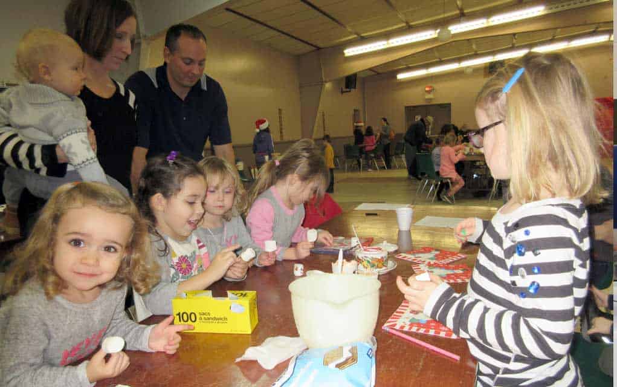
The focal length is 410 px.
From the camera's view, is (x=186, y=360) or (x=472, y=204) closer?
(x=186, y=360)

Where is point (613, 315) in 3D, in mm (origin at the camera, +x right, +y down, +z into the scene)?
(1061, 426, 1414)

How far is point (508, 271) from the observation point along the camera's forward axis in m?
0.80

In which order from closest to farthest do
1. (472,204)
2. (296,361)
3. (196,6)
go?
(296,361)
(196,6)
(472,204)

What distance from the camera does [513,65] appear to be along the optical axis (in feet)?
2.81

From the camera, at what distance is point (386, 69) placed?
596 inches

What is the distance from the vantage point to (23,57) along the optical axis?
1.34 m

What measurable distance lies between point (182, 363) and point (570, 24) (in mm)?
10680

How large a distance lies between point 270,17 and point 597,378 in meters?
8.28

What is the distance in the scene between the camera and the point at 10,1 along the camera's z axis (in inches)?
149

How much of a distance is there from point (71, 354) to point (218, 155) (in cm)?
151

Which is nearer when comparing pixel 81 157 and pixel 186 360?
pixel 186 360

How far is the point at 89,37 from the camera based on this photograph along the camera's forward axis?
1505mm

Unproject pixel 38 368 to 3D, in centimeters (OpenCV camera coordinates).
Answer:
(-55, 36, 83)

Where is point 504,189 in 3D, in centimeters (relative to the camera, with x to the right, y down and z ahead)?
(119, -2, 245)

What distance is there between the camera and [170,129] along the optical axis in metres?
2.11

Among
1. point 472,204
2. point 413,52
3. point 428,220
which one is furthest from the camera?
point 413,52

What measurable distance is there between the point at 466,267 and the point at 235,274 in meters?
0.75

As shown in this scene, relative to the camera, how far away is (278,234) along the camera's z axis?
2066 mm

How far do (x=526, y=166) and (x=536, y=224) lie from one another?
13 centimetres

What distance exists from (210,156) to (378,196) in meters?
5.71

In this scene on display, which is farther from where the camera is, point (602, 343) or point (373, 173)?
point (373, 173)

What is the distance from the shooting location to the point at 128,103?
5.56ft
